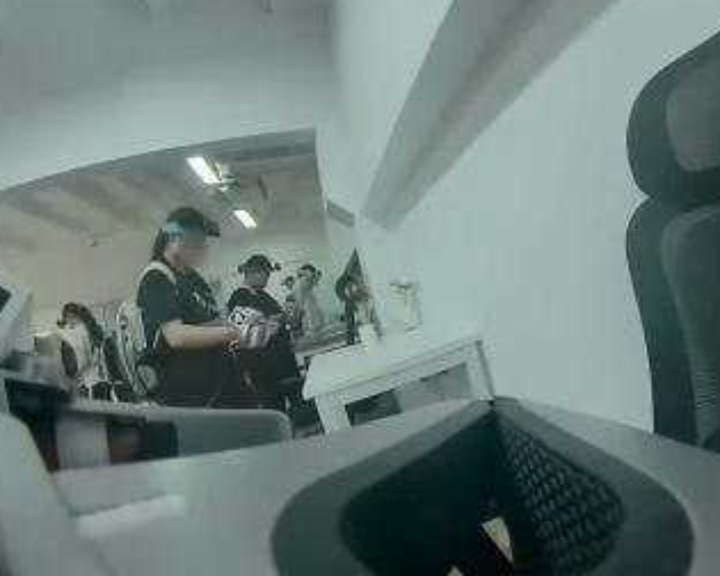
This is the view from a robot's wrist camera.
- camera to the spot at pixel (382,403) distance pls
(a) 13 ft
(b) 7 ft
- b
- Compute the norm of the vector from the spot at pixel (382,403) to the spot at pixel (668,243).
(a) 7 ft
(b) 12 ft
(c) 4 ft
- a
- Taking depth into account, what's the distance between the spot at pixel (620,250) and the spot at pixel (385,165)?
(a) 2 ft
(b) 3 ft
- b
- Who is nearer to the camera, the spot at pixel (549,168) or the spot at pixel (385,165)?
(a) the spot at pixel (549,168)
(b) the spot at pixel (385,165)
- a
- Tell me the distance from the camera to the spot at pixel (232,142).
(a) 15 ft
(b) 7 ft
(c) 4 ft
- b
- Who's closer to the camera, the spot at pixel (668,243) or the spot at pixel (620,250)?
(a) the spot at pixel (620,250)
(b) the spot at pixel (668,243)
- b
